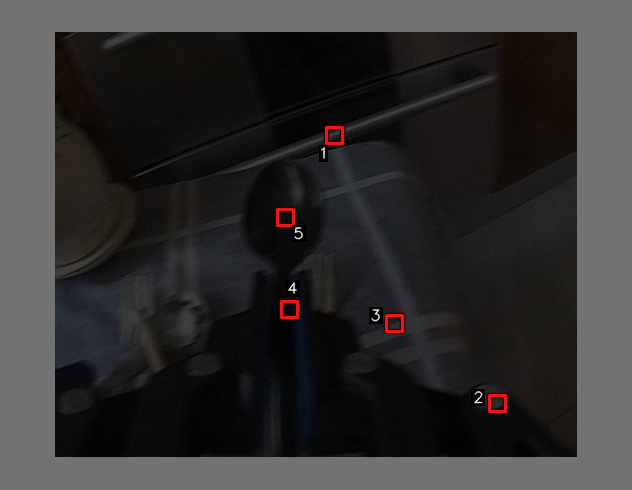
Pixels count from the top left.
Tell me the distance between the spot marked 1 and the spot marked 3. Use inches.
Roughly 14.4 inches.
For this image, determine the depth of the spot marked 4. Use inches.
Roughly 4.6 inches.
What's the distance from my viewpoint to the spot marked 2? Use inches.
Roughly 2.8 inches.
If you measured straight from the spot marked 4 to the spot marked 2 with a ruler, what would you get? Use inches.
Roughly 2.5 inches.
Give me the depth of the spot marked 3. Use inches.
Roughly 8.0 inches.
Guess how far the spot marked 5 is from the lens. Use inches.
Roughly 5.5 inches.
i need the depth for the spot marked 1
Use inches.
Roughly 20.5 inches.
